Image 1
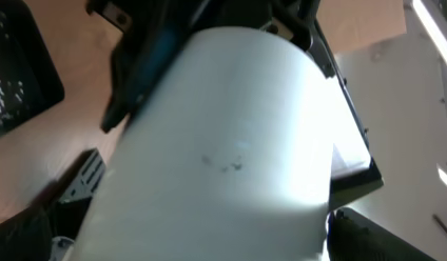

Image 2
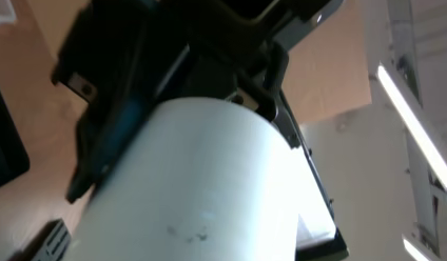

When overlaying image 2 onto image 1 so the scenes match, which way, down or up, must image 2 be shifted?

up

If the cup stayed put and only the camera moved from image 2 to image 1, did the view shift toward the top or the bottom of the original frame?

the bottom

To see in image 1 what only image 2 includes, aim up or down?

up

